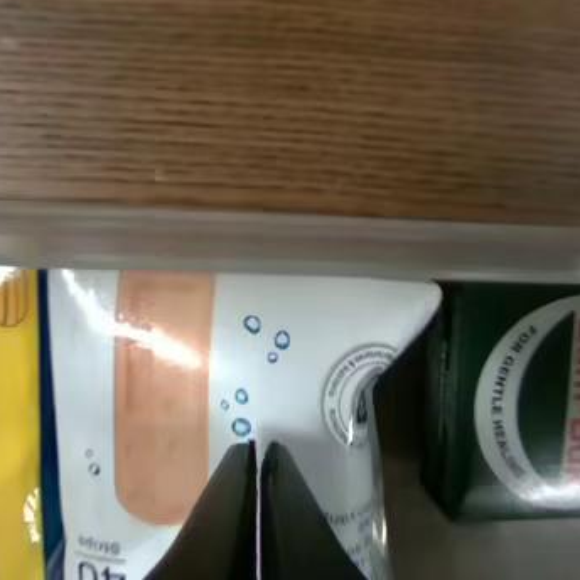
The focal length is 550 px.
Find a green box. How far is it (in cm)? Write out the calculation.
Position in the image: (560, 358)
Endpoints: (555, 514), (562, 285)
Span in the image = sqrt((562 - 555)^2 + (514 - 285)^2) = 229 px
Real span: about 5.8 cm
Distance = focal length * real span / span in the image = 550 * 5.8 / 229 = 13.9 cm
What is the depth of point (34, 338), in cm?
11.8
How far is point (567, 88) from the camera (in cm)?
15.3
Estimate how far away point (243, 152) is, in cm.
14.8
